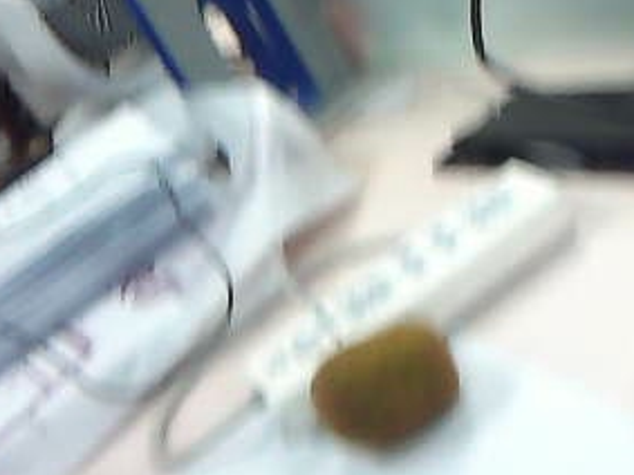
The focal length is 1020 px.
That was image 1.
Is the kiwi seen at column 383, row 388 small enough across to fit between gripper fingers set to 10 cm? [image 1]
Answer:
yes
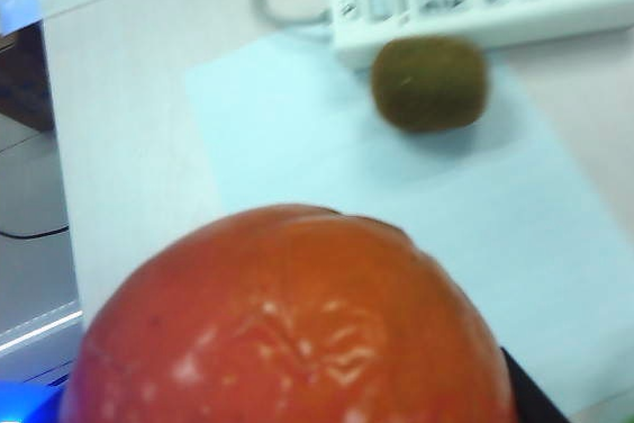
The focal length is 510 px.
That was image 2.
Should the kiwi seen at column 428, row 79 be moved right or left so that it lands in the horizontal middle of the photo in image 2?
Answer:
left
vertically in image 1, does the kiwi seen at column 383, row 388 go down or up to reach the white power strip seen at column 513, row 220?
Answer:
up
